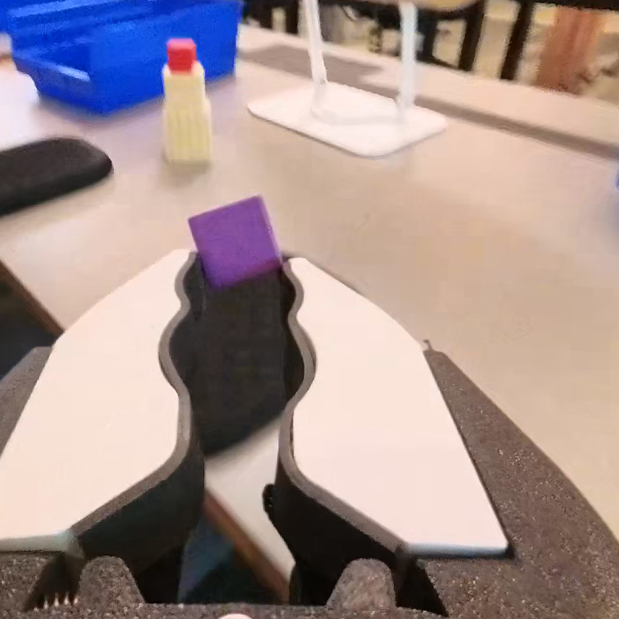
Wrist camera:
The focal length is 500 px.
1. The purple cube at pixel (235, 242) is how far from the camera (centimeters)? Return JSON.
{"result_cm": 12.8}
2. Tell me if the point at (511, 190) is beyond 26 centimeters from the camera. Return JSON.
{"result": true}
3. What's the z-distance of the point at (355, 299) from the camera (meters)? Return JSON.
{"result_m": 0.110}
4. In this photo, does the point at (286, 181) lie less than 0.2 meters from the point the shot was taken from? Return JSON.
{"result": false}
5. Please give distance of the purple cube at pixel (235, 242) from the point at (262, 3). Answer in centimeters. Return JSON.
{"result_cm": 296.8}
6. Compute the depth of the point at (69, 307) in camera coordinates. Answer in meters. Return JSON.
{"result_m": 0.349}
